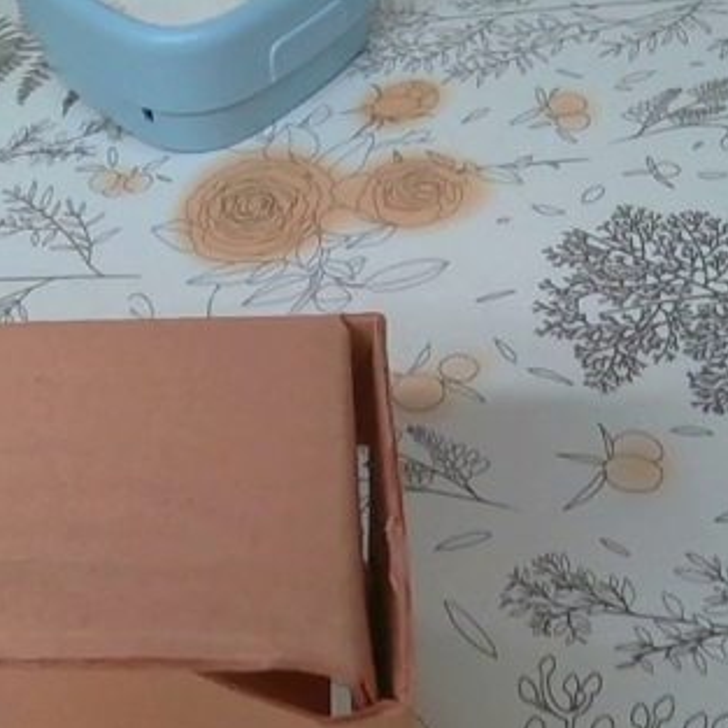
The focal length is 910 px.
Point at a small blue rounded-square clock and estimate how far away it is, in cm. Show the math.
Location: (194, 89)
Edges: (38, 37), (366, 37)
Apparent span = 366 - 38 = 328 px
True span: about 9.5 cm
Depth = focal length * true span / apparent span = 910 * 9.5 / 328 = 26.4 cm
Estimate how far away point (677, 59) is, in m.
0.251
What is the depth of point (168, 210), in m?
0.249
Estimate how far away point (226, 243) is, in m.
0.238
